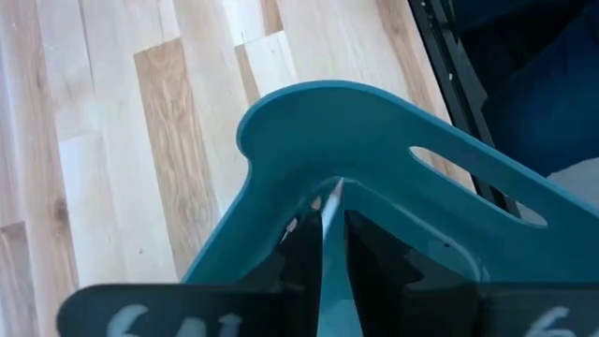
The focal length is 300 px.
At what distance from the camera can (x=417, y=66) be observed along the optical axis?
0.728ft

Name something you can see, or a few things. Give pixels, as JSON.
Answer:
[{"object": "pale pencil", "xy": [331, 202]}]

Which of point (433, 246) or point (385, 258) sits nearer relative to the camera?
point (385, 258)

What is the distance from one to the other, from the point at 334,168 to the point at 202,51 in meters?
0.149

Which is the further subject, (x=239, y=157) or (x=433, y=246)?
(x=239, y=157)

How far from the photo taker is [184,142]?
0.804 ft

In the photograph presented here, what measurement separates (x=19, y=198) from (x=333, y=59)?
297 millimetres

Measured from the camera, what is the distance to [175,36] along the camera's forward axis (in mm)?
256

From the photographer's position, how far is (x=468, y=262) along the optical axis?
0.660ft

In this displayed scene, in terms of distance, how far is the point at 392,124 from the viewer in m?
0.122

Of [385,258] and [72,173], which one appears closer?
[385,258]

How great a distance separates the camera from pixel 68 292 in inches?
9.79

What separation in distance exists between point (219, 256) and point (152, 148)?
13.2 cm

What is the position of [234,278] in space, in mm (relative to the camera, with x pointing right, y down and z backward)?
(-44, 69, -194)

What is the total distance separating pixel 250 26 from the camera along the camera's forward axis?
0.246 meters

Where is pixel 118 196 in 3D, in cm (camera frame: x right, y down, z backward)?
(-15.3, 2.1, -25.0)

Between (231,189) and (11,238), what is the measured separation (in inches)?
8.08

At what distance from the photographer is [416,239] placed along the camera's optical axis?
20.9cm
